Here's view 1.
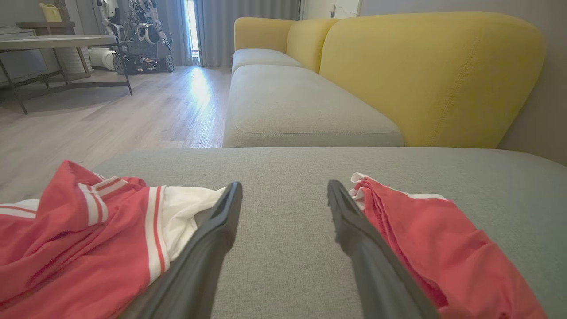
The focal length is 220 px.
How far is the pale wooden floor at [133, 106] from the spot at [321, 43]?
~150 cm
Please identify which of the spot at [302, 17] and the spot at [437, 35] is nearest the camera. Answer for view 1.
the spot at [437, 35]
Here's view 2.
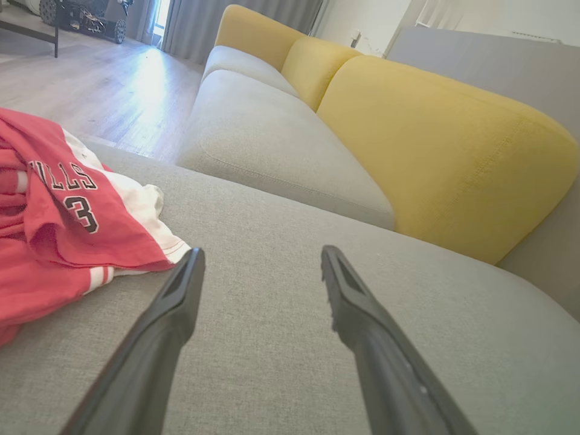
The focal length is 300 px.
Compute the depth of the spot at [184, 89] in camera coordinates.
~224 cm
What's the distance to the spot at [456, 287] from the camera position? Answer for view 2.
~46 cm
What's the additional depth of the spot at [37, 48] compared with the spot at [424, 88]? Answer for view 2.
~72 cm
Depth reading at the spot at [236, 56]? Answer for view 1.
~203 cm
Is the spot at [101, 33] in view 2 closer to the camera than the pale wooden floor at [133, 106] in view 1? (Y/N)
N
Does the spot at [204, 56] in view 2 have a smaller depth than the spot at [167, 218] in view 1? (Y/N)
N
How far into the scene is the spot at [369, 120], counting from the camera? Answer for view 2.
~114 cm
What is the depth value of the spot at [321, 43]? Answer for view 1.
~152 cm
